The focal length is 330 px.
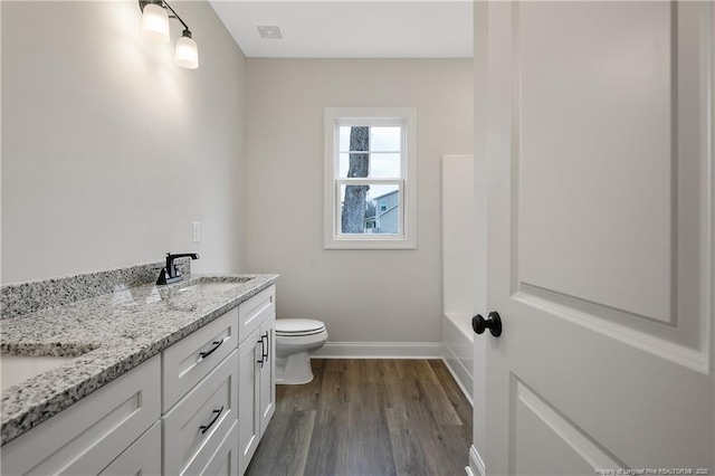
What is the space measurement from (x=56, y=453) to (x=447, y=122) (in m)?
3.08

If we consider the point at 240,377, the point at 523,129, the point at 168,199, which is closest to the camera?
the point at 523,129

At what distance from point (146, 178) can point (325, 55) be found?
6.51 ft

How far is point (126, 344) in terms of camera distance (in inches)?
29.8

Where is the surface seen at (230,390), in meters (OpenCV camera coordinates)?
(-0.50, 0.60, 1.29)

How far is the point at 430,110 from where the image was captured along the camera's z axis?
2957 millimetres

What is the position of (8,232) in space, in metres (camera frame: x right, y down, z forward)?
(-1.06, -0.02, 0.99)

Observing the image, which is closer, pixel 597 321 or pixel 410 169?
pixel 597 321

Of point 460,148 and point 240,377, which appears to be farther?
point 460,148

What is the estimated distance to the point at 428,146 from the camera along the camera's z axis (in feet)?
9.72

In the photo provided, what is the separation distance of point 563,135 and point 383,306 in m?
2.49

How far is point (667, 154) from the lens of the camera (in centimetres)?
44

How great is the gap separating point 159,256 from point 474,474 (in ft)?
6.03

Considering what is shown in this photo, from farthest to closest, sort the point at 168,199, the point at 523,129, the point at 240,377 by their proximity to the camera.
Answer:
the point at 168,199 > the point at 240,377 > the point at 523,129

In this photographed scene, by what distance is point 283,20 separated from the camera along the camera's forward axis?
2.41 m

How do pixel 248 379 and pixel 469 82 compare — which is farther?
pixel 469 82

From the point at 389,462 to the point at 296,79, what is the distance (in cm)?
294

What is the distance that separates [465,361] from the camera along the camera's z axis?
91.2 inches

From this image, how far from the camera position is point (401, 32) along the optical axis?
2564 millimetres

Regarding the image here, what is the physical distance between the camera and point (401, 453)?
5.53ft

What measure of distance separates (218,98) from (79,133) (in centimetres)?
133

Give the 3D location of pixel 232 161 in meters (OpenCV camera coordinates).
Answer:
(-1.02, -0.63, 2.68)

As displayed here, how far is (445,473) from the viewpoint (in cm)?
155
